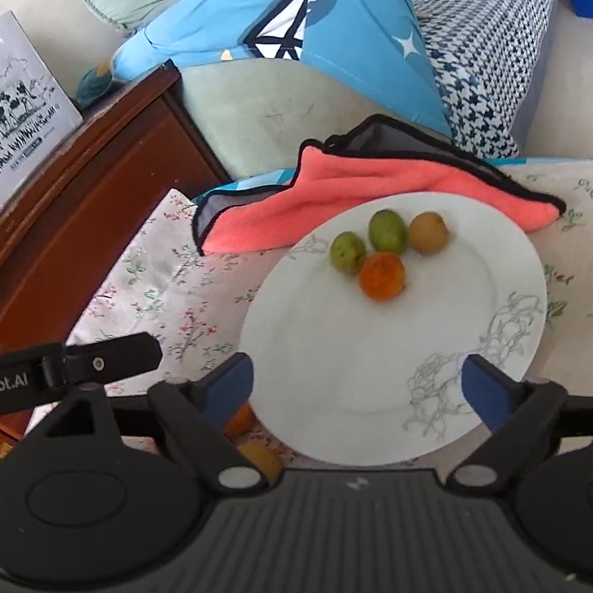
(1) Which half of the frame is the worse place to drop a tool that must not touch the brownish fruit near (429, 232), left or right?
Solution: right
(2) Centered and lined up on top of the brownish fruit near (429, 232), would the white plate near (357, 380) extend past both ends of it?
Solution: yes
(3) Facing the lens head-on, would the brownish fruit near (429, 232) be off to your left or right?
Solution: left
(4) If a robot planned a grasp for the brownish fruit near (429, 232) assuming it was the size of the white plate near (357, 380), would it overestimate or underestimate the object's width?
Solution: overestimate
